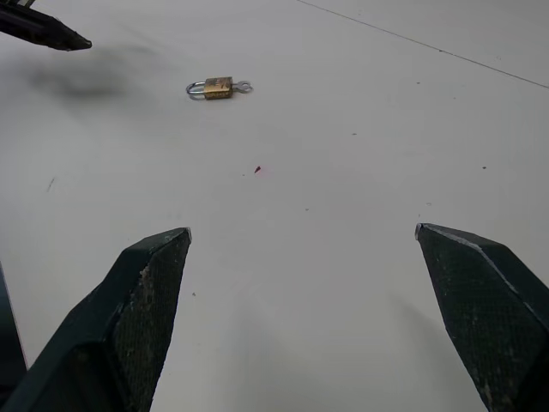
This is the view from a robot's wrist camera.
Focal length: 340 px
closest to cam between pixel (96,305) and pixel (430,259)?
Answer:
Pixel (96,305).
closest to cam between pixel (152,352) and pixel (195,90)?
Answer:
Pixel (152,352).
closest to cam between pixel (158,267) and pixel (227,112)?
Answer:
Pixel (158,267).
